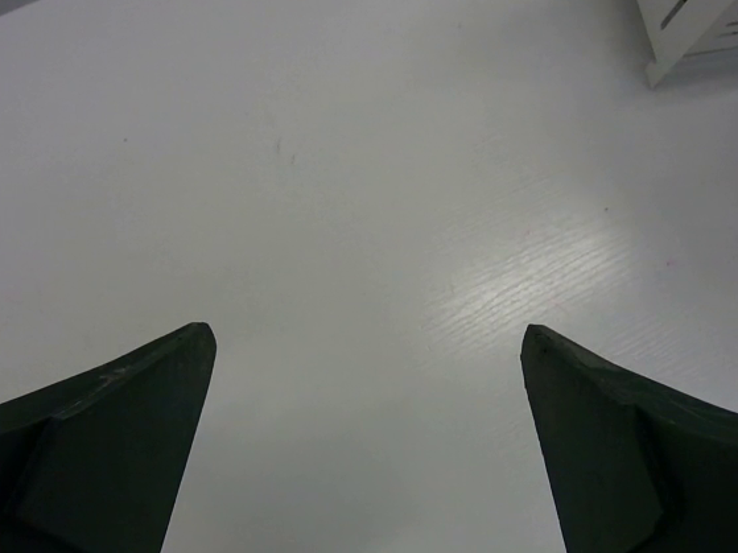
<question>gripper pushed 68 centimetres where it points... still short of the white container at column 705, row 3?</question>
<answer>No.</answer>
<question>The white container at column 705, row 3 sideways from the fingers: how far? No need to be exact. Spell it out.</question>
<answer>Right twenty-two centimetres.</answer>
